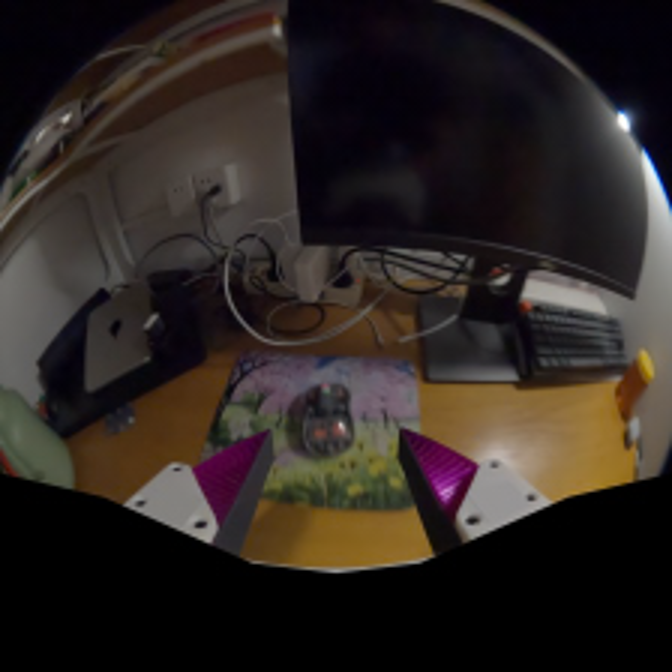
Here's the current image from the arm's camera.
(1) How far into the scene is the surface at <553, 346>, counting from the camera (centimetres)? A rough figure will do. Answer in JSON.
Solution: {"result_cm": 30}
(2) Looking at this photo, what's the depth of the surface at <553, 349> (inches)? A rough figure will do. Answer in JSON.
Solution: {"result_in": 12}
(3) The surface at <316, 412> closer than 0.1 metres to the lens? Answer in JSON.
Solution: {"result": false}
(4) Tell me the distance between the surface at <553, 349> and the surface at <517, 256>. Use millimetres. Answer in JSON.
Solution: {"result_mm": 188}
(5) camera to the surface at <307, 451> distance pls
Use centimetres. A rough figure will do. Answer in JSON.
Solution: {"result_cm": 28}
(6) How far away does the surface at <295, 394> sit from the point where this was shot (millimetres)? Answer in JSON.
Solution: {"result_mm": 342}
